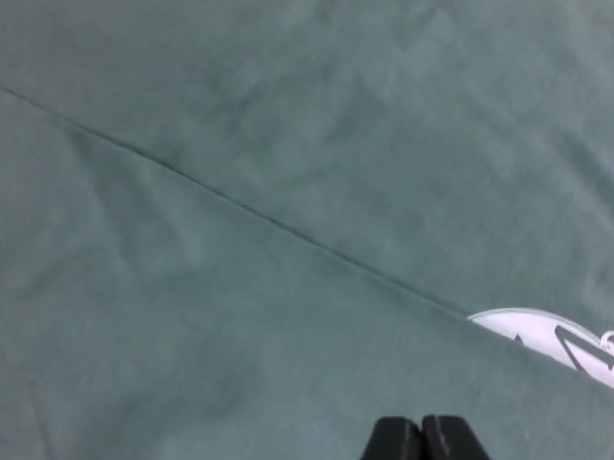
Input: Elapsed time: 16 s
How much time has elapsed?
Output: 16 seconds
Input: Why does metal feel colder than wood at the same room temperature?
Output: Metal conducts heat away from your skin faster than wood does.
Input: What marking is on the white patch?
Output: The white patch has dark, angular marks on it.
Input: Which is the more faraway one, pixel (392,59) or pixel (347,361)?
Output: Pixel (392,59)
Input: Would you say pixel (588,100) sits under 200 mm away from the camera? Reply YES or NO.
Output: NO
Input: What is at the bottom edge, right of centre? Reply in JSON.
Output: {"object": "dark gripper fingertips"}
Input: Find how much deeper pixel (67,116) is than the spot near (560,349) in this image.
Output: ~43 mm
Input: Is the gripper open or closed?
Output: The gripper looks closed, with its two dark fingertips nearly touching.
